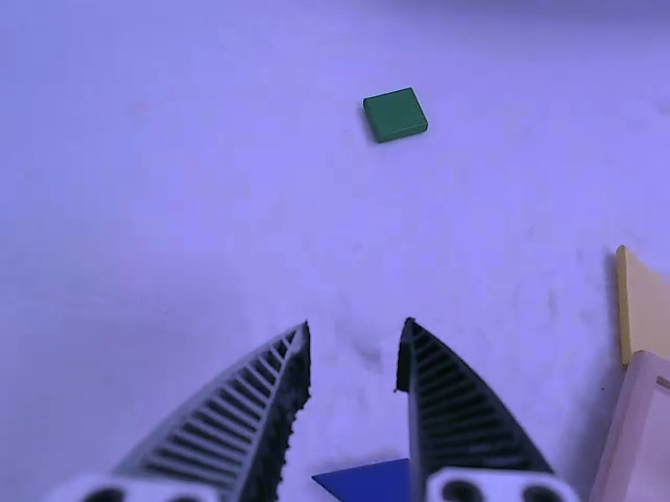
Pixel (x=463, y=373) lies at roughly 4.2 inches from the camera.
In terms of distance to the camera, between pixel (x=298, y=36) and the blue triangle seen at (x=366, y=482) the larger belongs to pixel (x=298, y=36).
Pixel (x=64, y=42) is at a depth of 14.7 inches.
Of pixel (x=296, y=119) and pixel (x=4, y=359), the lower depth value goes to pixel (x=4, y=359).
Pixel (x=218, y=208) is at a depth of 11.8 inches.
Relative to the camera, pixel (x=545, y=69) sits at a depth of 13.2 inches.
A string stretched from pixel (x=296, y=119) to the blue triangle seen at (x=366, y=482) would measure 9.0 inches.
